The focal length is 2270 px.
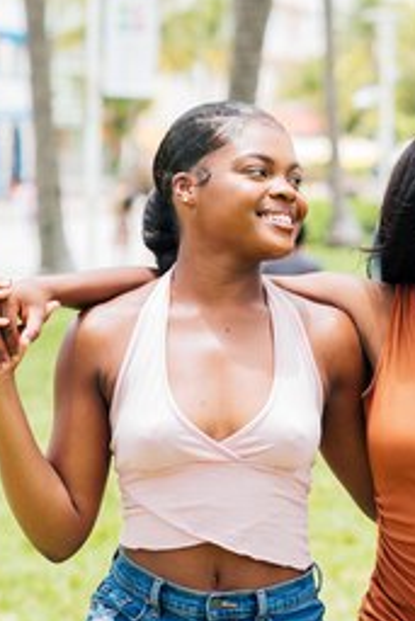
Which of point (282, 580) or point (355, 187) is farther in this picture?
point (355, 187)

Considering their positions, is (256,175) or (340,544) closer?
(256,175)

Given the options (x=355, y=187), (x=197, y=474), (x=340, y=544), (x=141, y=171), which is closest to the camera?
(x=197, y=474)

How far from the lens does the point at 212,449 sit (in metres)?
3.76

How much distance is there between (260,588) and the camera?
3.77m

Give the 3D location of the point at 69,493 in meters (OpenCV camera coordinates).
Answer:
(-0.24, 0.32, 3.92)

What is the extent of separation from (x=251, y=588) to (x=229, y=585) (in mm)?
37

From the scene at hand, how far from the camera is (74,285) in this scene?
4.06 meters

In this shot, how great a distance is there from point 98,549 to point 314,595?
703cm

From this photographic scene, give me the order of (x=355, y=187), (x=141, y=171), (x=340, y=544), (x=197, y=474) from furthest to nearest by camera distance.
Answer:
1. (x=355, y=187)
2. (x=141, y=171)
3. (x=340, y=544)
4. (x=197, y=474)

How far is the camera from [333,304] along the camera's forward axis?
406 cm

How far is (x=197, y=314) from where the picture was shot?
12.9ft

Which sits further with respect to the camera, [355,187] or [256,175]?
[355,187]

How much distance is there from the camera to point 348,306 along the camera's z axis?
4.06m

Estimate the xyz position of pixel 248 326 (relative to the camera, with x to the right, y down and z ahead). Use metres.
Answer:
(0.07, 0.03, 3.92)

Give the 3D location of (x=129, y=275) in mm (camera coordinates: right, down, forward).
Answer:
(-140, -63, 4122)

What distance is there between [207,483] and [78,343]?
0.33 meters

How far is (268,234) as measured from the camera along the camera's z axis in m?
3.85

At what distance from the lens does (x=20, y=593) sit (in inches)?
383

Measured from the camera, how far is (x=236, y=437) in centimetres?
376

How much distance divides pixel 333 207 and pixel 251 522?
1316 inches

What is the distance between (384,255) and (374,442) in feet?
1.32

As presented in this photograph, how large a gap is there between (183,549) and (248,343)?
38 centimetres
